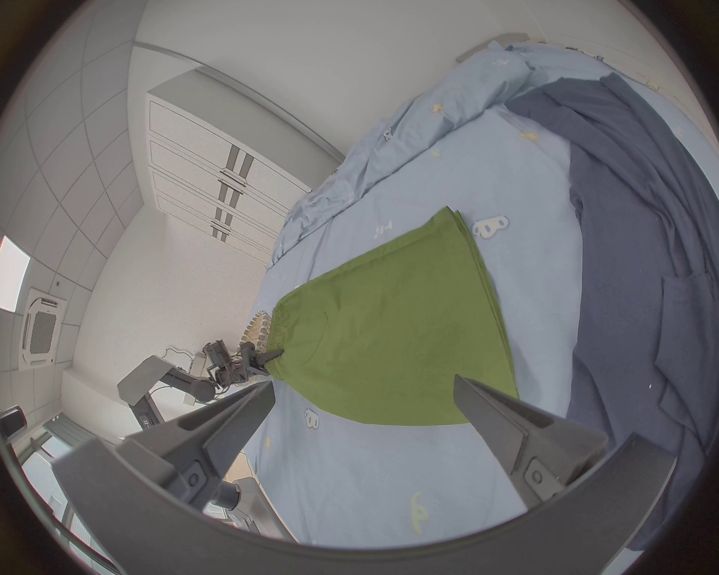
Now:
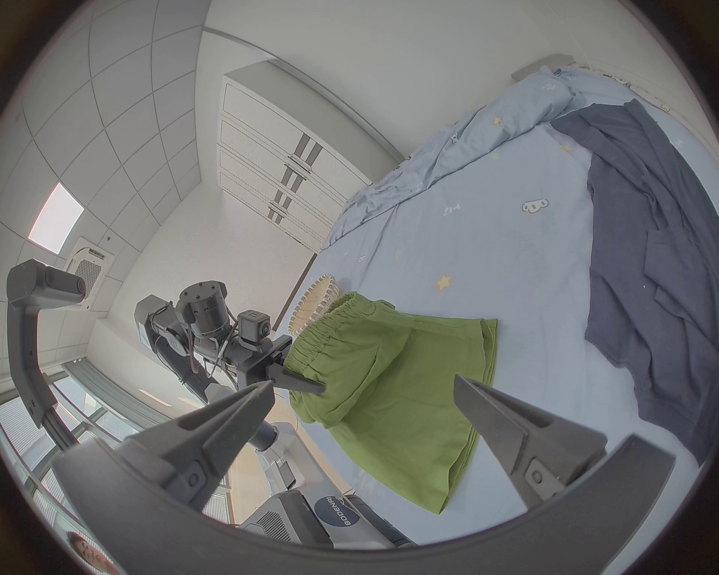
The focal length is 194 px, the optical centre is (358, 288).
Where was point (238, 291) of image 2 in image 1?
[195, 317]
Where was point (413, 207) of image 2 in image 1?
[345, 222]
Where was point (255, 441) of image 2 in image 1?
[220, 503]
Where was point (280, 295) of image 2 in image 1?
[240, 314]
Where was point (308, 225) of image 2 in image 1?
[254, 240]
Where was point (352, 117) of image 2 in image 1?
[286, 120]
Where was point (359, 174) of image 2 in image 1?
[297, 182]
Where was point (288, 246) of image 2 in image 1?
[240, 261]
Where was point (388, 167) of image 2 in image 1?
[329, 170]
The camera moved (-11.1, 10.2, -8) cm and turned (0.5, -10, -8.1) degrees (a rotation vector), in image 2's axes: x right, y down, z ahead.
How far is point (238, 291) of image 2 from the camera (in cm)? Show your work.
Match in image 1: (195, 317)
Lens distortion: too large to triangulate
Depth by eye ≈ 311.2 cm
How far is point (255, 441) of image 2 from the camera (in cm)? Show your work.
Match in image 1: (220, 503)
Lens distortion: too large to triangulate
Depth by eye ≈ 39.8 cm
